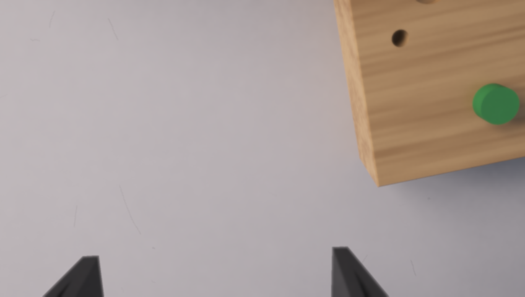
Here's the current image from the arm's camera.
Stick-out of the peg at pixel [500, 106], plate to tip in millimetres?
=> 7 mm
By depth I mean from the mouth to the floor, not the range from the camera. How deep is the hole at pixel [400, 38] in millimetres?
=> 10 mm
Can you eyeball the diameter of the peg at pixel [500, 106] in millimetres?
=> 13 mm
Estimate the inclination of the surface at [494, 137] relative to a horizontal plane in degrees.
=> 0 deg
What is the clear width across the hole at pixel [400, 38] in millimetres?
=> 6 mm
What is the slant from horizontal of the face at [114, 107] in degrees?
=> 0 deg
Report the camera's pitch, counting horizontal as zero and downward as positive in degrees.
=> 72 deg
